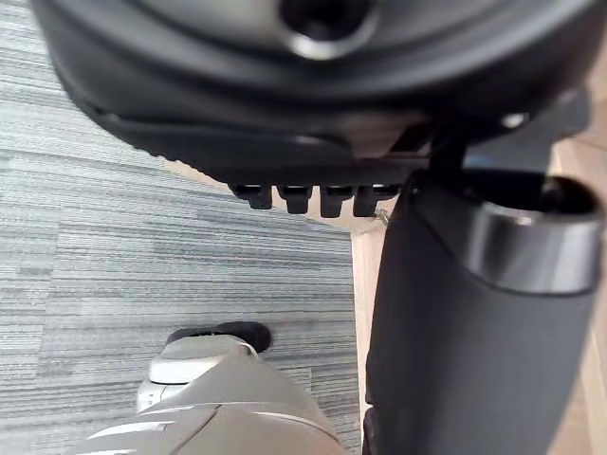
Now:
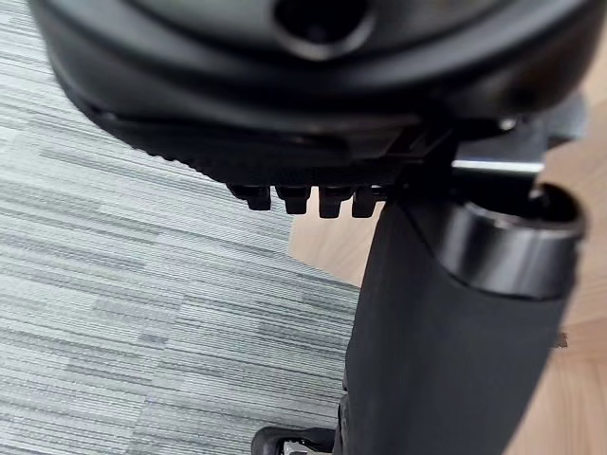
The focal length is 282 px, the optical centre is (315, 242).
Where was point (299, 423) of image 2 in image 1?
[209, 322]
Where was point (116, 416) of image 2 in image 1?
[15, 347]
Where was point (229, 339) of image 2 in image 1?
[125, 262]
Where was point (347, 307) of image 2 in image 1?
[246, 218]
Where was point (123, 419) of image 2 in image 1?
[25, 348]
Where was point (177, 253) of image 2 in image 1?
[40, 179]
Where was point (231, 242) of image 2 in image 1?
[106, 162]
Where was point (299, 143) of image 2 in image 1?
on the gripper
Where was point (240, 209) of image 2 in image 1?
hidden
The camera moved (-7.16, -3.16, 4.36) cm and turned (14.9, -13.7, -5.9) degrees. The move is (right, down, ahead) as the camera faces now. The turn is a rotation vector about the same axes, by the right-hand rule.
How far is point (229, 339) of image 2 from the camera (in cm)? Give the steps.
In image 1: (125, 262)
Lens distortion: small
With the camera's turn undone = (125, 262) rotated by (-14.9, 13.7, 5.9) degrees = (201, 317)
Disparity in x = 201 - 229 = -28 px
Pixels from centre = 201 - 315 = -114 px
Depth = (focal length · move right - pixels from centre · move ahead) / disparity = (282 · (-7.16) - (-114) · 4.36) / (-28) = (-2019.12 - (-497.04)) / (-28) = -1522.08 / (-28) = 54.4 cm
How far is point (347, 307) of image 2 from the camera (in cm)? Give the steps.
In image 1: (246, 218)
Lens distortion: small
With the camera's turn undone = (246, 218) rotated by (-14.9, 13.7, 5.9) degrees = (314, 288)
Disparity in x = 314 - 347 = -33 px
Pixels from centre = 314 - 315 = -1 px
Depth = (focal length · move right - pixels from centre · move ahead) / disparity = (282 · (-7.16) - (-1) · 4.36) / (-33) = (-2019.12 - (-4.36)) / (-33) = -2014.76 / (-33) = 61.1 cm
